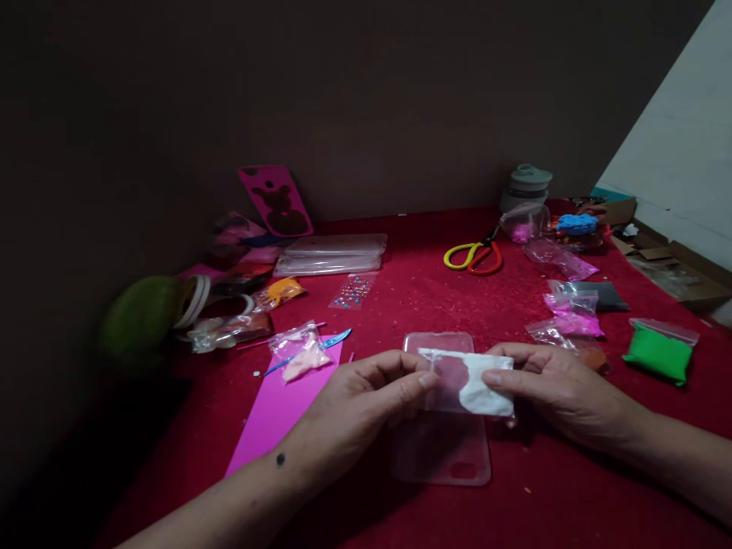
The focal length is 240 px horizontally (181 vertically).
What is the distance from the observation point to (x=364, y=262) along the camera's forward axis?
39.3cm

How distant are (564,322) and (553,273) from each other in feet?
0.381

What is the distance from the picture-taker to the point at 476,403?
169 mm

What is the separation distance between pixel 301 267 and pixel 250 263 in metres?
0.089

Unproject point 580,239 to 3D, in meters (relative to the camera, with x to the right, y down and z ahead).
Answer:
(0.322, -0.071, 0.305)

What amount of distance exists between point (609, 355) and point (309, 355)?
0.325 meters

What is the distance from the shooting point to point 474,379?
0.173 metres

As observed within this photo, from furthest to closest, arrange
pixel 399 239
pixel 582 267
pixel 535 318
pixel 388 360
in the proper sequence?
1. pixel 399 239
2. pixel 582 267
3. pixel 535 318
4. pixel 388 360

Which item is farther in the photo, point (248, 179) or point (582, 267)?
point (248, 179)

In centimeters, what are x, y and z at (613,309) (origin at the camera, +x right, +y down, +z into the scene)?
(29.6, 5.7, 23.5)

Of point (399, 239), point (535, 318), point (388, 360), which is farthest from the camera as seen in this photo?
point (399, 239)

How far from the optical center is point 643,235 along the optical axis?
1.055 meters

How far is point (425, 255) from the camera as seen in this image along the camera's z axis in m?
0.395

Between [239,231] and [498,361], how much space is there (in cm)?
51.9

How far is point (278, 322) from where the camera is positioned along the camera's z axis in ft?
1.158

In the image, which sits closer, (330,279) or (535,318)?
(535,318)

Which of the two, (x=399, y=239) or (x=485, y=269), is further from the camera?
(x=399, y=239)

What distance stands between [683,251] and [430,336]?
5.328ft

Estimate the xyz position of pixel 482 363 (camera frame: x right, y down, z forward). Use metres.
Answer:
(0.091, 0.094, 0.175)

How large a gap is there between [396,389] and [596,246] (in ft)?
1.251

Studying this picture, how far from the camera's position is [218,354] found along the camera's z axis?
33.6 cm

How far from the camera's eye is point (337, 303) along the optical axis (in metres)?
0.352

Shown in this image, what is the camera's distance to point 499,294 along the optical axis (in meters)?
0.298
